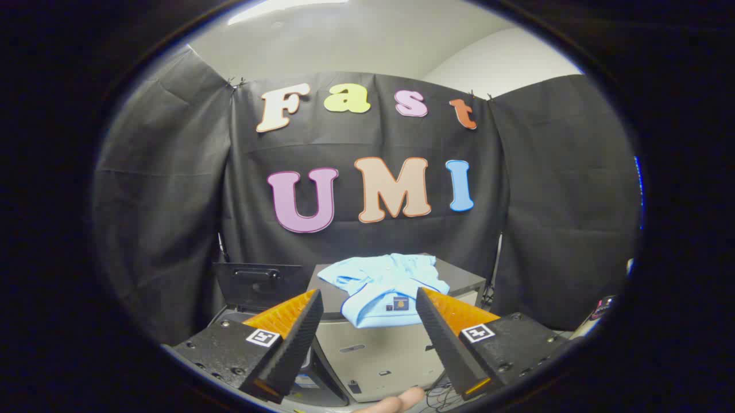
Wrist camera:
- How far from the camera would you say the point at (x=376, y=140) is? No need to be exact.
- 77 centimetres
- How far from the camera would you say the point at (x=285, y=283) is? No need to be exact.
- 51 centimetres
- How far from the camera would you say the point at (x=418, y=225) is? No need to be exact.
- 81 centimetres
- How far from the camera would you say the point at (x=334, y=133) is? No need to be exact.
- 74 centimetres
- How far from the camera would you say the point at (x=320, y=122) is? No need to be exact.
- 73 centimetres
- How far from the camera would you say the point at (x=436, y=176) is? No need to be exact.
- 82 centimetres
